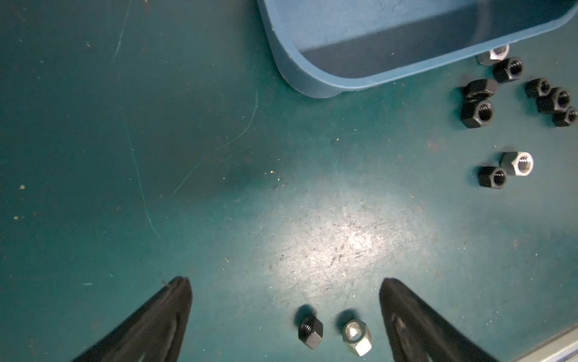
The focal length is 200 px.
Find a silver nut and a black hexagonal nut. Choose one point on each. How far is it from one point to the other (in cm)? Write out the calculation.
Silver nut: at (356, 331), depth: about 19.5 cm
Black hexagonal nut: at (476, 112), depth: about 19.5 cm
Offset across the image: about 22.9 cm
Depth offset = 19.5 - 19.5 = 0.0 cm
Straight-line distance = sqrt(offset across the image^2 + depth offset^2) = sqrt(22.9^2 + 0.0^2) = 22.9 cm
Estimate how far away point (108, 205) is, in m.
0.159
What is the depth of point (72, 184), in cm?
15.3
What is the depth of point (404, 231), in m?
0.203
